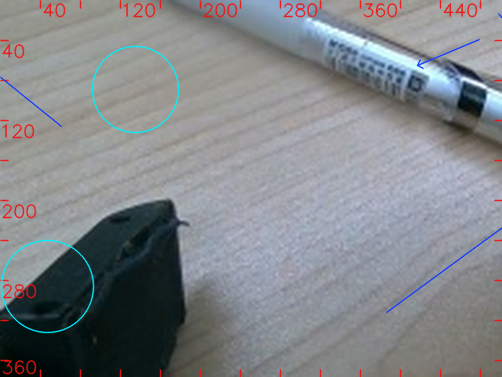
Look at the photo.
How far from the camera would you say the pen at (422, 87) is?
11.9 cm.
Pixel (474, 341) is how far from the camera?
9.8 cm.
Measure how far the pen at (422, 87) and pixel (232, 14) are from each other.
5.0 cm.
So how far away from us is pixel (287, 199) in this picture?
11.8 cm.
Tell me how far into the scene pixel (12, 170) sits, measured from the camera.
13.0 cm.
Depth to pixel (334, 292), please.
10.6 cm.
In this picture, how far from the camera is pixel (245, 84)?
13.4 cm.
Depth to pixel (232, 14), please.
13.8 cm.
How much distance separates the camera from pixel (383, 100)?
12.7 cm.
